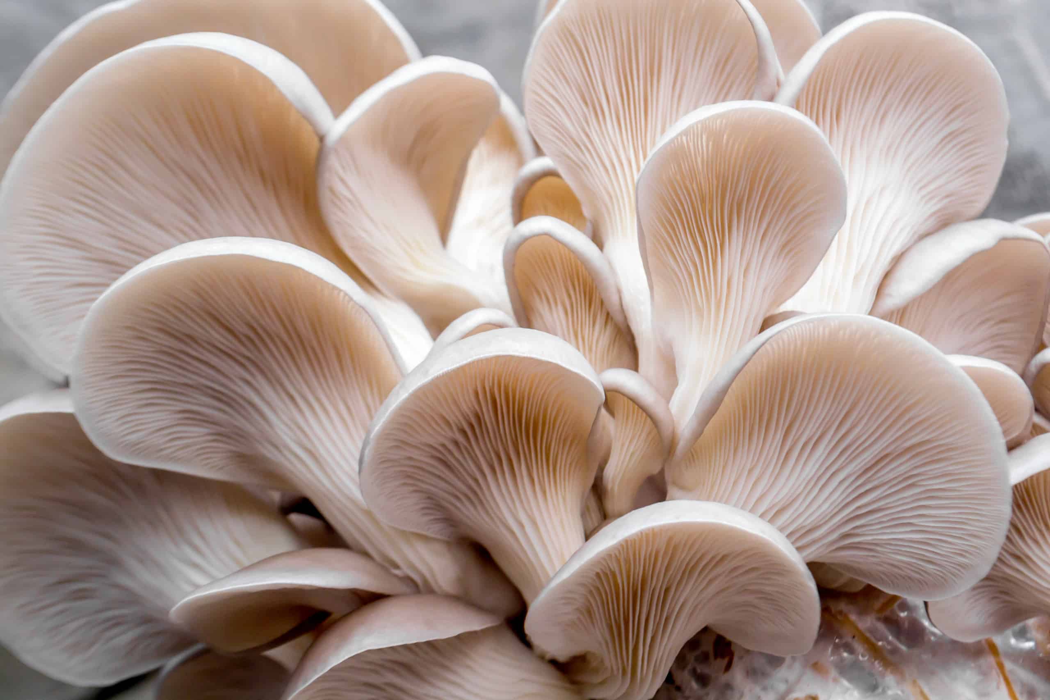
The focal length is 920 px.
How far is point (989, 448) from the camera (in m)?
0.16
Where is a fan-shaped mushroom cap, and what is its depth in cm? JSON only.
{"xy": [259, 389], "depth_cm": 18.4}
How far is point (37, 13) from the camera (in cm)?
24.1
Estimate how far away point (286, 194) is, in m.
0.21
